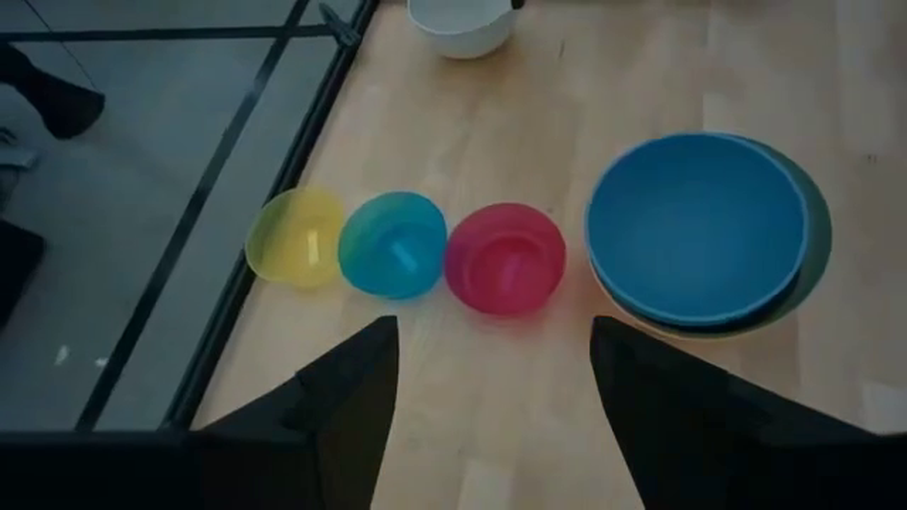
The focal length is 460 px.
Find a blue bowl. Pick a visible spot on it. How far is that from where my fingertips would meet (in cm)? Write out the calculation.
Where the fingertips would meet: pixel (499, 339), depth ≈ 11.0 cm
Blue bowl: pixel (697, 221), depth ≈ 37.1 cm
Forward = object depth - fingertip depth = 37.1 - 11.0 = 26.1 cm
Right of the fingertips ≈ 18.6 cm
Down from the fingertips ≈ -5.0 cm
Straight-line distance = √(forward² + right² + down²) = √(26.1² + 18.6² + (-5.0)²) = 32.4 cm
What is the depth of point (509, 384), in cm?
43.3
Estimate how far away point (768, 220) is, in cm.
33.9
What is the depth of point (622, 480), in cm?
38.0
